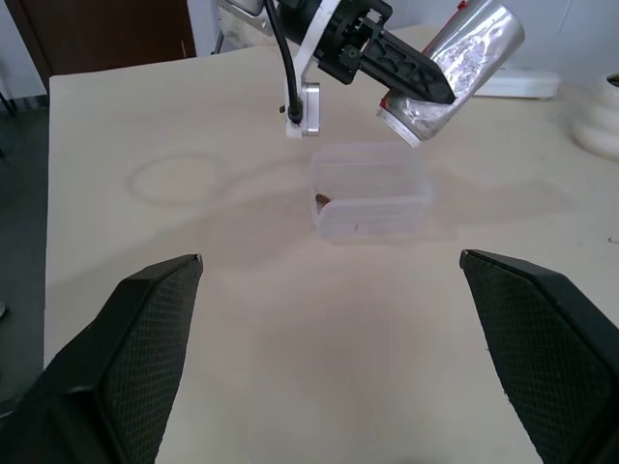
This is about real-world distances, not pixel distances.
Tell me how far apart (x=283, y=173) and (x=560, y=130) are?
14.80 inches

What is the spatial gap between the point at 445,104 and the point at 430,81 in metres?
0.022

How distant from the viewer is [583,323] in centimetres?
6.3

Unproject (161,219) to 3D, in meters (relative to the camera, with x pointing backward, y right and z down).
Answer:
(-0.367, -0.137, -0.011)

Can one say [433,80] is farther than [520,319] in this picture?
Yes

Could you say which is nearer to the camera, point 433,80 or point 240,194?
point 433,80

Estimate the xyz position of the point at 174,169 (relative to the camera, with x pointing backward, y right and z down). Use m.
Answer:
(-0.429, -0.145, -0.070)

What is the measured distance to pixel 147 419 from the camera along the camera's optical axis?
0.221ft

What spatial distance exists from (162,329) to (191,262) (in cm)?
2.4

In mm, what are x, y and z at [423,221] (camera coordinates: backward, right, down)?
(-360, 113, -9)

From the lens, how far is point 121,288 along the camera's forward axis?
0.244 ft

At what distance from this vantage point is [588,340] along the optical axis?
0.197 ft

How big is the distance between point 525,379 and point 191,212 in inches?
13.39

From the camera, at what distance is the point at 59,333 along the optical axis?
275 mm

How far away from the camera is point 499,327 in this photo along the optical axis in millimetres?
84

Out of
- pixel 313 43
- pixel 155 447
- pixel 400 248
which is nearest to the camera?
pixel 155 447

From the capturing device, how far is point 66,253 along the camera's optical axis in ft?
1.101

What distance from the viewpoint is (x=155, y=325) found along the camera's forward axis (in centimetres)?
7.1

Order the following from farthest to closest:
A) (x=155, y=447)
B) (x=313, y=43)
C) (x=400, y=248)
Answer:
(x=400, y=248), (x=313, y=43), (x=155, y=447)

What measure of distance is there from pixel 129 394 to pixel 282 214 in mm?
313

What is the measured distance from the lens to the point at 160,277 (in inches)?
3.04

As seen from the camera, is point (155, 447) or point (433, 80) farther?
point (433, 80)

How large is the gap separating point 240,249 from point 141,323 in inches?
10.66
